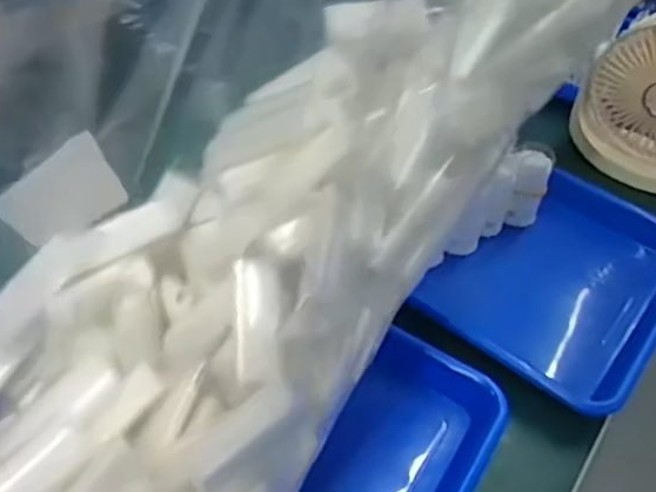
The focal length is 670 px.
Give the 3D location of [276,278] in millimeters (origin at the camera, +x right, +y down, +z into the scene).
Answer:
(-23, 15, 297)

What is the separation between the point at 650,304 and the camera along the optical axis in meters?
0.625

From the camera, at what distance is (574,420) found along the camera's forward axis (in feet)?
1.547

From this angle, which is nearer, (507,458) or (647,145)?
(507,458)

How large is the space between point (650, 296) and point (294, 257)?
1.525ft

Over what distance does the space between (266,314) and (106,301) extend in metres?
0.072

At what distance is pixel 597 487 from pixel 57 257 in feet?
5.600

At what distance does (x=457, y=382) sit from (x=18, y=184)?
0.330 meters

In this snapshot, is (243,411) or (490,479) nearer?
(243,411)

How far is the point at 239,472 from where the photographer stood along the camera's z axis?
27.5 centimetres

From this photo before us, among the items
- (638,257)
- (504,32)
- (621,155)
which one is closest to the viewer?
(504,32)

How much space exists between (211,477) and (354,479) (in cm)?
23.3

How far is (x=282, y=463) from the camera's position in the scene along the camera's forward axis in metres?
0.291

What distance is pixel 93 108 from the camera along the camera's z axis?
0.274 m

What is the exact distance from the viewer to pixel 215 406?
0.313m

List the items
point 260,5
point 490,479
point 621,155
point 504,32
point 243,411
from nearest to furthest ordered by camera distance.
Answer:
point 243,411 → point 260,5 → point 504,32 → point 490,479 → point 621,155

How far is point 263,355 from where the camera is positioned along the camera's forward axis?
0.295 metres

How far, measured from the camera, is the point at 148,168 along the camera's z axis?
331 millimetres

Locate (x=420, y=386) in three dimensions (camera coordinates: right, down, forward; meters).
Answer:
(0.068, 0.104, 0.491)

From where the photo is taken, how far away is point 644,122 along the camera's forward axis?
2.221 ft

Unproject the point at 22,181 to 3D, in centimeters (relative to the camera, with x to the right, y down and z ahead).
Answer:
(-12.1, -2.6, 26.6)

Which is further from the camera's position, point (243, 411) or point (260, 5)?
point (260, 5)

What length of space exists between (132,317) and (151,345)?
15 mm
